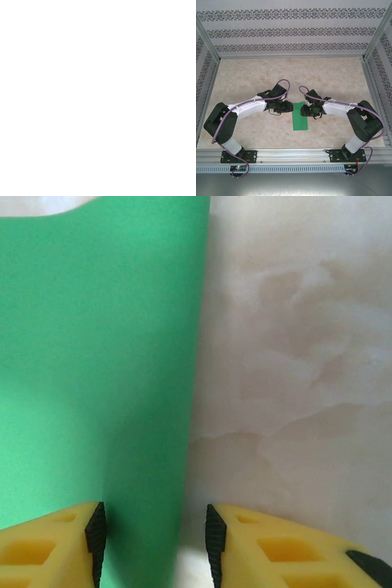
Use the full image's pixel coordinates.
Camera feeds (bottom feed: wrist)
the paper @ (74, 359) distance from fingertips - 52 millimetres
